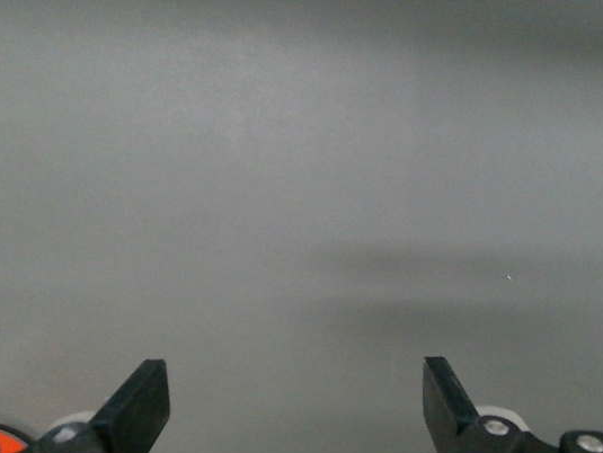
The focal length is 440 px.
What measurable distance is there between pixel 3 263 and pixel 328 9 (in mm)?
514

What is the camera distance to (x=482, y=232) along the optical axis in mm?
528

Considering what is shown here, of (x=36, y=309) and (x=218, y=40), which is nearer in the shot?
(x=218, y=40)

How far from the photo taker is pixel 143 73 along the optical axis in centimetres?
52.4

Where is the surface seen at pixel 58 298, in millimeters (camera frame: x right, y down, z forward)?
(-314, 93, 580)

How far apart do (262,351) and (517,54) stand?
1.573 ft

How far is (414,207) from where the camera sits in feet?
1.735

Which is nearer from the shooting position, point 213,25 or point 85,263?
point 213,25

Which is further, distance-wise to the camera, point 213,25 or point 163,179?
point 163,179

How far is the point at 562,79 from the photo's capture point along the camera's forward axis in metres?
0.492

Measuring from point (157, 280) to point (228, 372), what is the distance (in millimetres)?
152

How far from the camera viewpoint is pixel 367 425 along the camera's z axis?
57.9 cm

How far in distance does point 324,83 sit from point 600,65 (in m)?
0.324

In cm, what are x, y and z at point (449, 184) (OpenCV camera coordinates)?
(18.0, -5.1, 52.1)

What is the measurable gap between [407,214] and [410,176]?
0.047 m

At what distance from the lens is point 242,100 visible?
521mm

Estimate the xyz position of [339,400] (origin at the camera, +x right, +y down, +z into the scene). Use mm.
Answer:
(51, 230, 576)

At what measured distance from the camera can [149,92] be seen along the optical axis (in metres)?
0.528

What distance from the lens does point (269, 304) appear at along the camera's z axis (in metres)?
0.562

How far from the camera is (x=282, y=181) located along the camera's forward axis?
535 mm

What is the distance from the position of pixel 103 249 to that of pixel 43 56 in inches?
9.46
